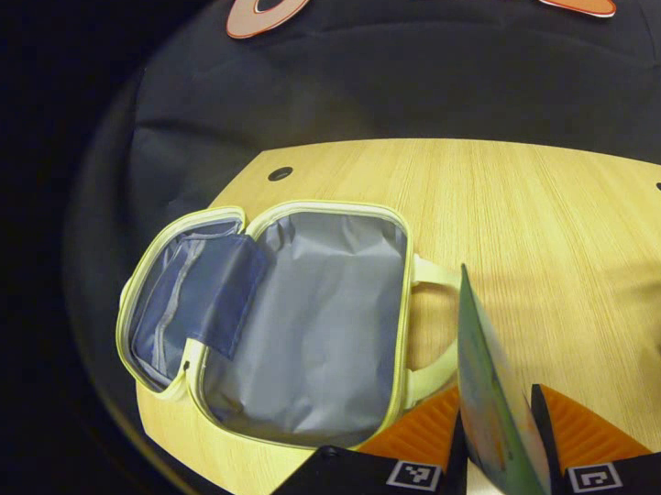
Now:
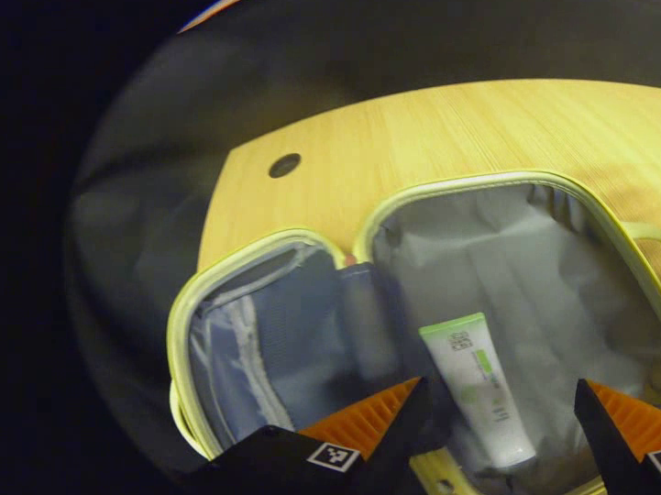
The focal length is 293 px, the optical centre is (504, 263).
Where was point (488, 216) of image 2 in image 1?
[349, 238]
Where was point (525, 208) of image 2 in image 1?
[379, 240]
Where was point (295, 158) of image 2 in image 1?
[289, 170]
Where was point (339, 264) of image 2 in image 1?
[238, 233]
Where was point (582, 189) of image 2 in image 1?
[410, 225]
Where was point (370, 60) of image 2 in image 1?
[368, 107]
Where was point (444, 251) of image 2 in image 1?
[313, 255]
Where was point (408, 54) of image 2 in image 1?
[394, 106]
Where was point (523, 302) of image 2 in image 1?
[332, 306]
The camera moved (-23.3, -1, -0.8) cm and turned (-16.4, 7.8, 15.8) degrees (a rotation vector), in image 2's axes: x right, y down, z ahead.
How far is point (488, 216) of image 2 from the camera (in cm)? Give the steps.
In image 1: (349, 238)
Lens distortion: too large to triangulate
Depth by eye ≈ 28.9 cm
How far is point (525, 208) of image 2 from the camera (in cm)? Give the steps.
In image 1: (379, 240)
Lens distortion: too large to triangulate
Depth by eye ≈ 29.7 cm
